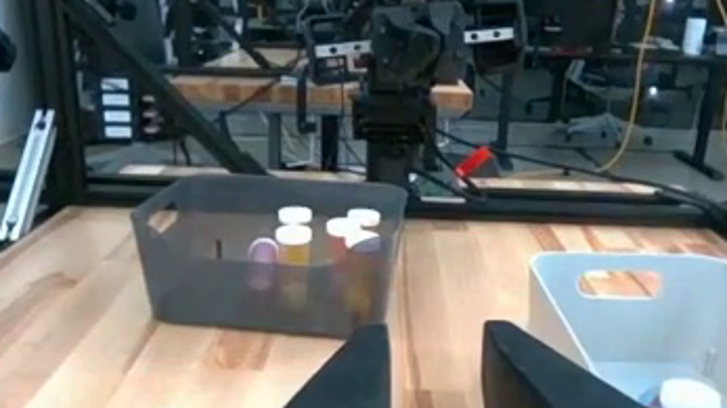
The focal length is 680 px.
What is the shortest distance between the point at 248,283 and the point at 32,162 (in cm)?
36.0

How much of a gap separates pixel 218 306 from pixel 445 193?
0.367 metres

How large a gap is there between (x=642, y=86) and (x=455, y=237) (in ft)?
13.793

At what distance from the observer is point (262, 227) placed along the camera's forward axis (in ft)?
1.953

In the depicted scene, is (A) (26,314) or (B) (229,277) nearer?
(B) (229,277)

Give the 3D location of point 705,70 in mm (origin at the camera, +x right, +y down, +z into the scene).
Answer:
(2123, -830, 4220)

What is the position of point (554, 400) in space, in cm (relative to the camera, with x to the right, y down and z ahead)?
(2.2, 2.2, 7.6)

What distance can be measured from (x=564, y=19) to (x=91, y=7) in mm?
3733

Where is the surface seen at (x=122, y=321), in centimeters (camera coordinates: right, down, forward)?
(-17.7, 8.7, 50.4)

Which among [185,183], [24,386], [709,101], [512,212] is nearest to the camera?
[24,386]

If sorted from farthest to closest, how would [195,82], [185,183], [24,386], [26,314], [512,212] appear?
1. [195,82]
2. [512,212]
3. [185,183]
4. [26,314]
5. [24,386]

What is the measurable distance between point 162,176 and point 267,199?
11.63 inches

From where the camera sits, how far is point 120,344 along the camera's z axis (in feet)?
1.550

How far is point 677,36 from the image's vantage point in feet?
13.603

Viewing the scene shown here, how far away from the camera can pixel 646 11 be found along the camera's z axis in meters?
4.231

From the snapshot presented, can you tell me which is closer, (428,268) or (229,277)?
(229,277)

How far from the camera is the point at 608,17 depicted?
13.084 feet

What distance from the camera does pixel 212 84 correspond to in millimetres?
1765

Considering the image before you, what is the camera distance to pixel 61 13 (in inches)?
27.65

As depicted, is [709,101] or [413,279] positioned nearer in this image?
[413,279]

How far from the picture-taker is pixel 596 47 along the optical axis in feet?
13.245

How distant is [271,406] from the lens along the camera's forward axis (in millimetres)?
403

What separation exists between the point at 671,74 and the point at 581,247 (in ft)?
14.167
